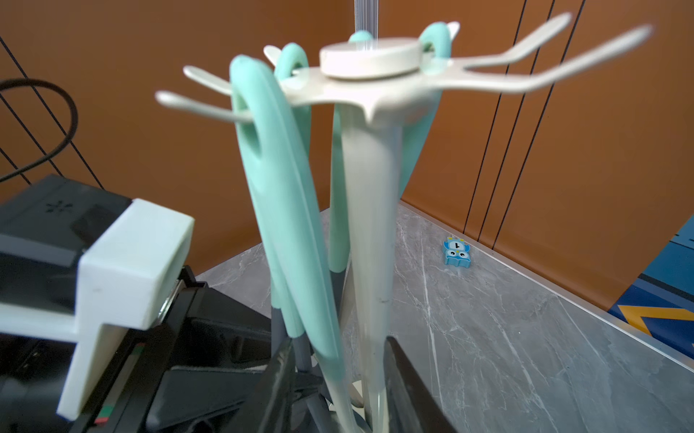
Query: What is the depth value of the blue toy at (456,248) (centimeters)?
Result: About 54.0 cm from the camera.
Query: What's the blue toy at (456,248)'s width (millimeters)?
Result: Around 55 mm across.
